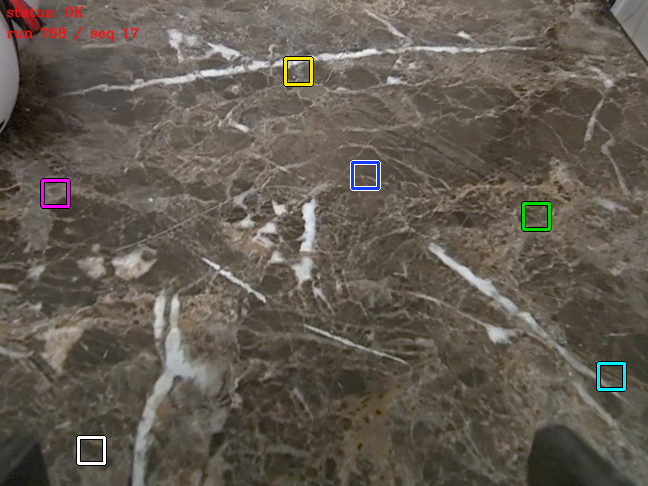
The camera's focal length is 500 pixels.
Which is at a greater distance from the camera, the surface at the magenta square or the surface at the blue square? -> The surface at the blue square is deeper.
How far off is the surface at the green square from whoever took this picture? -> Its depth is about 9.5 inches.
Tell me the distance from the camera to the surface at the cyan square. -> Depth: 8.1 inches.
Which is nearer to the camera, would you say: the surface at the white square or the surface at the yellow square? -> The surface at the white square is closer.
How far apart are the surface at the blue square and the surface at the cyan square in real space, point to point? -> I get 4.8 inches.
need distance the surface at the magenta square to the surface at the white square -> It comes to 3.9 inches.
